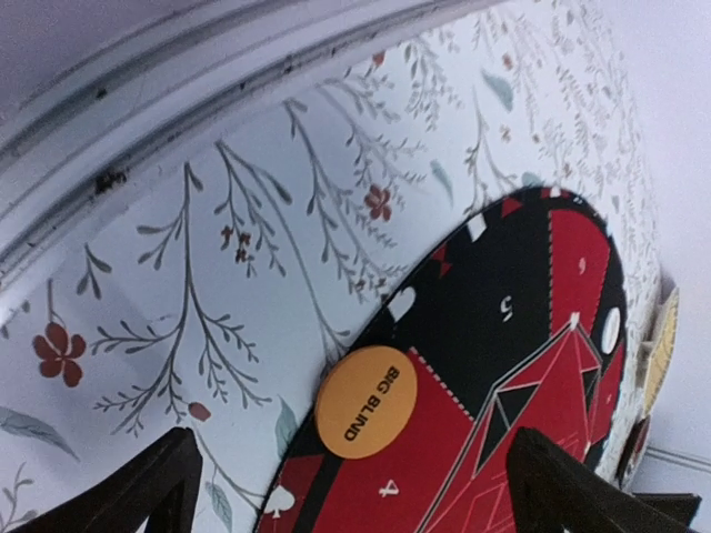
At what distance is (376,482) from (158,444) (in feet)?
0.362

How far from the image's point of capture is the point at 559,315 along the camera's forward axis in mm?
241

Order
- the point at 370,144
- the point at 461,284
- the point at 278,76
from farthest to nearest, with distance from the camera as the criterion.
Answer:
the point at 461,284 > the point at 370,144 > the point at 278,76

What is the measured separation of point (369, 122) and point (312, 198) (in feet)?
0.130

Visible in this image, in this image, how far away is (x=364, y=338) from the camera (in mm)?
143

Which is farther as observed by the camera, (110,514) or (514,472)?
(514,472)

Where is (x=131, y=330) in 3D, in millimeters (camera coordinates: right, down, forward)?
(-65, 20, 98)

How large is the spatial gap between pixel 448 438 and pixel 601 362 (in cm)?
24.4

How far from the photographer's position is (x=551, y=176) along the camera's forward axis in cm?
22.7

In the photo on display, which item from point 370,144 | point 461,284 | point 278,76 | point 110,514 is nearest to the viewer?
point 110,514

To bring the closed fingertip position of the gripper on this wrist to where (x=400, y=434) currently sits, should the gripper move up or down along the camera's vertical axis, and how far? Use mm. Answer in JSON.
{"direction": "down", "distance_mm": 27}

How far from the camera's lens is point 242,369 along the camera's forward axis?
0.118 metres

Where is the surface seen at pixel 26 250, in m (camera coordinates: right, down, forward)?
(-0.091, -0.003, 0.078)

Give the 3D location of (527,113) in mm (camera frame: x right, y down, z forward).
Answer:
(109, -92, 207)

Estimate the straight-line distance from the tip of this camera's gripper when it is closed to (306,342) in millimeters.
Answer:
47

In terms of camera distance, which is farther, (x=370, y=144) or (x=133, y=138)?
(x=370, y=144)

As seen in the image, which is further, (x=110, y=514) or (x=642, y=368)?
(x=642, y=368)

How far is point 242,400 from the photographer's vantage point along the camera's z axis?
0.389ft

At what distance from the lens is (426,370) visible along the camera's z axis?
0.541 ft

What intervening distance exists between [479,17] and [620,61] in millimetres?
334

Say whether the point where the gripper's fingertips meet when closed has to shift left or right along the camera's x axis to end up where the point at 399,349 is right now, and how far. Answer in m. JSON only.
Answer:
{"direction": "right", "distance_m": 0.019}

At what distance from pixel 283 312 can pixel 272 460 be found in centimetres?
5.7

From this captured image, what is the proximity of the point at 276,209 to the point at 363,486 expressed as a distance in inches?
4.93

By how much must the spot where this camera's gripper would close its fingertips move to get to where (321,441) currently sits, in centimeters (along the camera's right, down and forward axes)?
(-1.2, 1.8, 4.2)

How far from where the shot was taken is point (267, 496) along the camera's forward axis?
125mm

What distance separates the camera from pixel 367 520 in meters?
0.153

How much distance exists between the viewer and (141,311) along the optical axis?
0.326 feet
